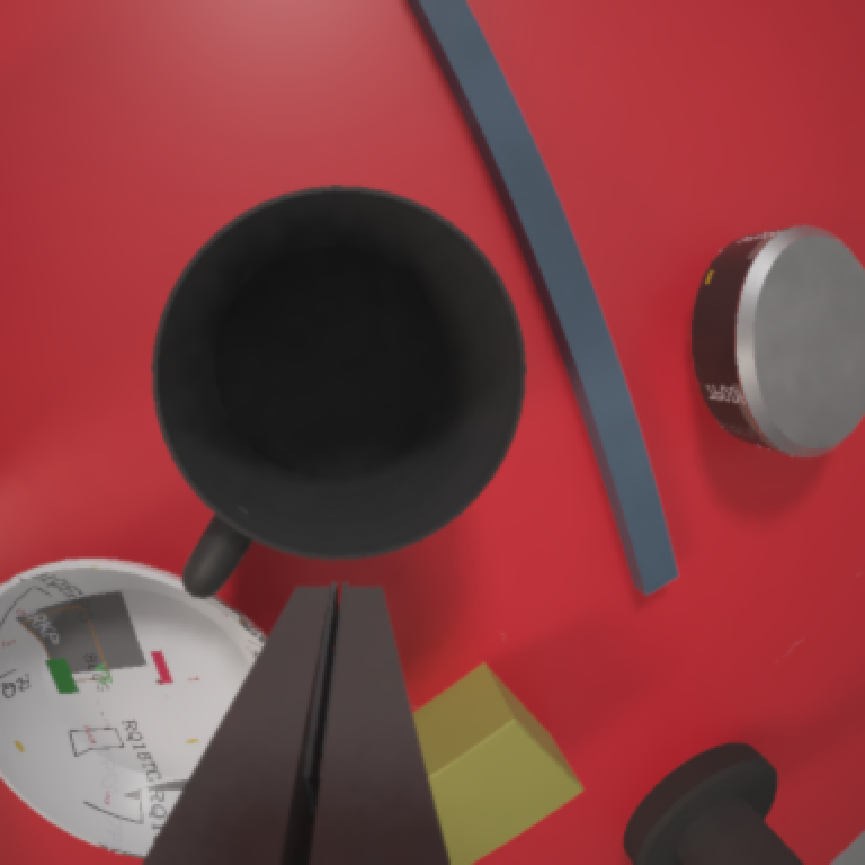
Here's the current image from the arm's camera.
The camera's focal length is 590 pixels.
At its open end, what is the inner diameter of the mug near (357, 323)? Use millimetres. 72
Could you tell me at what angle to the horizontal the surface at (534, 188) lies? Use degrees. 0
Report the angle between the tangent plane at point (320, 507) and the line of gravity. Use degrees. 1
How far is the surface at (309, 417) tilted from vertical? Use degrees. 90
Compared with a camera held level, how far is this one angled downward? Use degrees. 75
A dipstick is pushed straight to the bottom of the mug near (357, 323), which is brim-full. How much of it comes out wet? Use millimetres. 64
